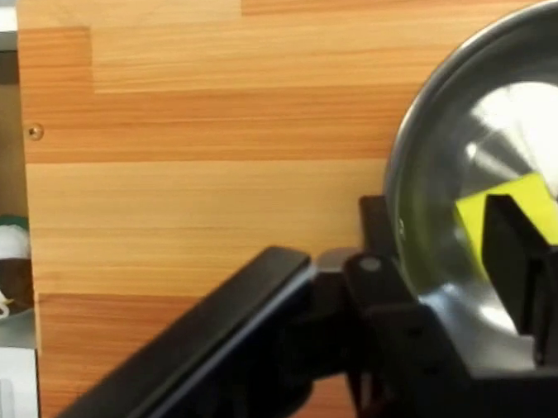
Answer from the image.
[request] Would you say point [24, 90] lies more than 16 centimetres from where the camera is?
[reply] yep
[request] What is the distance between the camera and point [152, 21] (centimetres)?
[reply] about 28.7 centimetres
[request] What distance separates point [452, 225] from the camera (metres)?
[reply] about 0.223 metres
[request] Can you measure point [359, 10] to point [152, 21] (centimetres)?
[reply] about 9.7 centimetres
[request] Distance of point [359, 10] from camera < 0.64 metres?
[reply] yep
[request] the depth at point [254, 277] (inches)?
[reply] about 4.5 inches
